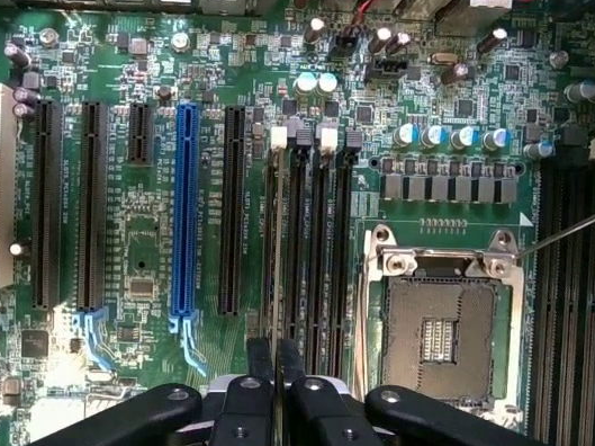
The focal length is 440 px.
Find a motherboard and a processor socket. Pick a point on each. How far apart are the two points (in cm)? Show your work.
Motherboard: pixel (146, 257), depth ≈ 19.8 cm
Processor socket: pixel (436, 333), depth ≈ 20.0 cm
Gap in the image plane ≈ 13.6 cm
Depth gap = 20.0 - 19.8 = 0.2 cm
Straight-line distance = √(gap in the image plane² + depth gap²) = √(13.6² + 0.2²) = 13.6 cm
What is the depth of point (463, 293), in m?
0.199
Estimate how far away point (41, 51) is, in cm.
19.4
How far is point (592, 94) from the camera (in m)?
0.192
